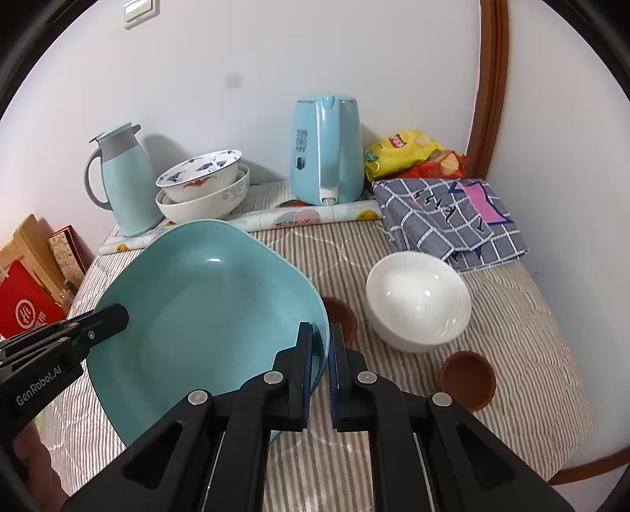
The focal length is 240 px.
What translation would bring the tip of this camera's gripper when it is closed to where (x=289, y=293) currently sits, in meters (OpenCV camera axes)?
(-0.018, -0.022, 0.007)

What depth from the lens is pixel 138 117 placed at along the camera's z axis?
1.174ft

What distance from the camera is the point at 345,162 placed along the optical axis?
0.39 m

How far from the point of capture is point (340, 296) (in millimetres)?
315

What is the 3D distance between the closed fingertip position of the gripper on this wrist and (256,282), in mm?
52

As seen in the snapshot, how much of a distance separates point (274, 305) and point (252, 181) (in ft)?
1.59

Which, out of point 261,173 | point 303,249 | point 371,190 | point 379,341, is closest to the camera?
point 379,341

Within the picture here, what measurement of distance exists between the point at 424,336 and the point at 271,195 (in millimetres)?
405

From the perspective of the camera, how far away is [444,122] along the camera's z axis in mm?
483

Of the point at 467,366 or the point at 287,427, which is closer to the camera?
the point at 287,427

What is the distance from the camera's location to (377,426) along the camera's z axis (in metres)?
0.06

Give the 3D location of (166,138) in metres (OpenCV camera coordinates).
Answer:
(-0.354, -0.300, 0.418)

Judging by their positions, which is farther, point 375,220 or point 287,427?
point 375,220

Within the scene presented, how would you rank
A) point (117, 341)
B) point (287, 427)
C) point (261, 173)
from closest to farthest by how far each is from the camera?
point (287, 427)
point (117, 341)
point (261, 173)

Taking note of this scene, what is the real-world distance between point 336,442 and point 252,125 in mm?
570

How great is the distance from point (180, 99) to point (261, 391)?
0.58m

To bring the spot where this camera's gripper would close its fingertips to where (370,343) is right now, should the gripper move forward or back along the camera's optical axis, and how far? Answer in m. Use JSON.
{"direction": "forward", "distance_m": 0.139}

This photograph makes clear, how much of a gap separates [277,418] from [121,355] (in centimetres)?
13.2

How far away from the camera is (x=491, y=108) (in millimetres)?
404

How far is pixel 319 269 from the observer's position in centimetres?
35.0

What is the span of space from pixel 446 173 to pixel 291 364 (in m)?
0.46

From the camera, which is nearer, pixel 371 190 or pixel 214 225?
pixel 214 225

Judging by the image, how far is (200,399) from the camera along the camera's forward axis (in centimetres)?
6.2

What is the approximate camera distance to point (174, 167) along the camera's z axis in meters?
0.43

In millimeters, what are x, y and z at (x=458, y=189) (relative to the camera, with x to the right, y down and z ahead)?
(252, -143, 373)

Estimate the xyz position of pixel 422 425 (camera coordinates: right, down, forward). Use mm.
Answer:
(33, 50, 60)

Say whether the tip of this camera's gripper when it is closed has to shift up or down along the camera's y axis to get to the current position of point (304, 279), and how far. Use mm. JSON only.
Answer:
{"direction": "up", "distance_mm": 31}
